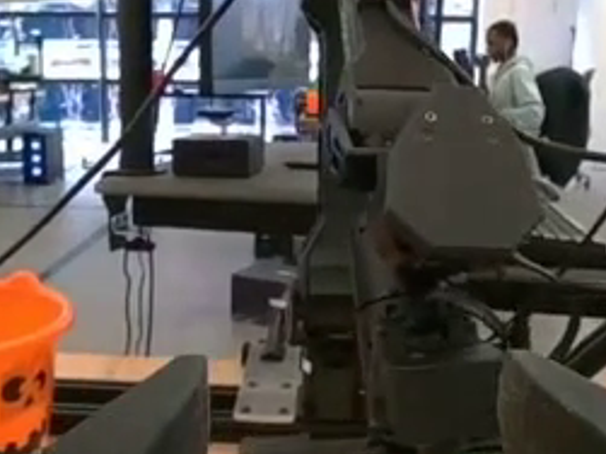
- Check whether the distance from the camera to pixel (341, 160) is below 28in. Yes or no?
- Yes.
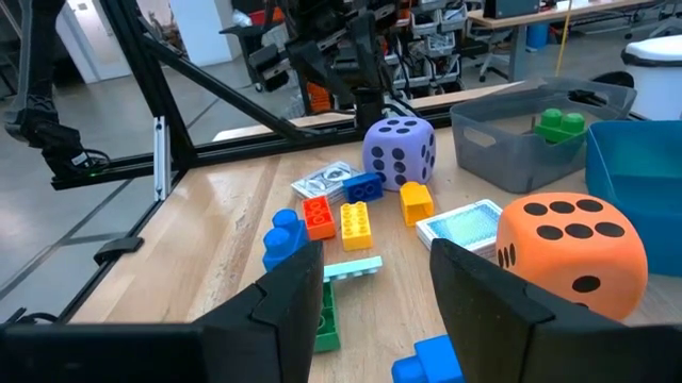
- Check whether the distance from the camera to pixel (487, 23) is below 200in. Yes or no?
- Yes.
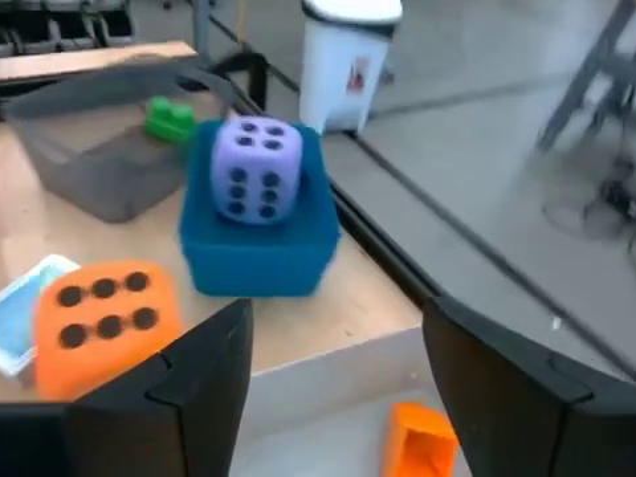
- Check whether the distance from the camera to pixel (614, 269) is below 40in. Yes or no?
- No.
